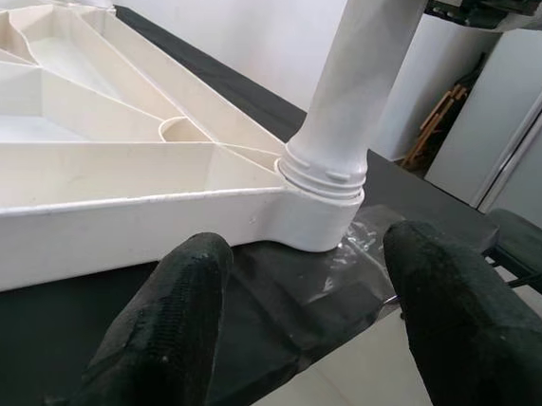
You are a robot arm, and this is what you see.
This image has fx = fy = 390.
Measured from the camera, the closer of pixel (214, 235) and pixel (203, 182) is pixel (214, 235).
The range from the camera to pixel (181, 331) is 6.5cm.
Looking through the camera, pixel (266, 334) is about 17.8cm away.
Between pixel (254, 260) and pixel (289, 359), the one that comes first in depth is pixel (289, 359).
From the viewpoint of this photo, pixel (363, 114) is 21.8cm away.
